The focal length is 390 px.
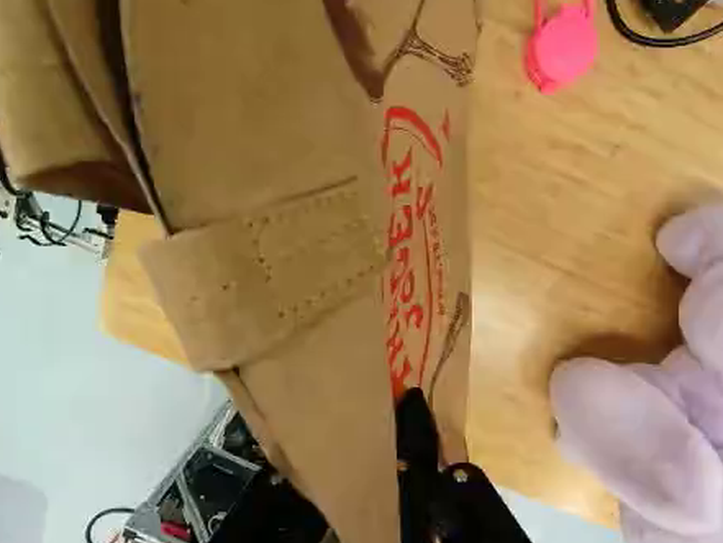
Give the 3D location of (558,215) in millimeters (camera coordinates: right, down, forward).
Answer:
(181, -51, 366)

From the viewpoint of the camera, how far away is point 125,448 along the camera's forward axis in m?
1.263

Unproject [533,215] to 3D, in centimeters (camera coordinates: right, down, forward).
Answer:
(15.9, -5.1, 36.8)

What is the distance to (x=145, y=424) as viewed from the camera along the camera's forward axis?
1240 mm

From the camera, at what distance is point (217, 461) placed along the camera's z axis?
0.863 meters

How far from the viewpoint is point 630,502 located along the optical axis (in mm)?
277

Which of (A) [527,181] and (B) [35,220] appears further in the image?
(B) [35,220]

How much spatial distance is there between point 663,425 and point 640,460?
0.102 ft

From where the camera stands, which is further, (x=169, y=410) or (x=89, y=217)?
(x=169, y=410)

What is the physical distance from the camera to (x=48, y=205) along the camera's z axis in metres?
0.734

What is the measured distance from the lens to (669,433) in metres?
0.271

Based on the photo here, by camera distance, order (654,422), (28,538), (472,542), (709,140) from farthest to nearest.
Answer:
1. (28,538)
2. (709,140)
3. (654,422)
4. (472,542)

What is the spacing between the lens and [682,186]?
0.353 meters

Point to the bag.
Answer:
(277, 81)

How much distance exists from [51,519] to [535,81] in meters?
1.909

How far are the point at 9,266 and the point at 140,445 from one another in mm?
660

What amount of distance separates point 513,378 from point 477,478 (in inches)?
12.37

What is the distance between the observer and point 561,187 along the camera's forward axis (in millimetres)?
361
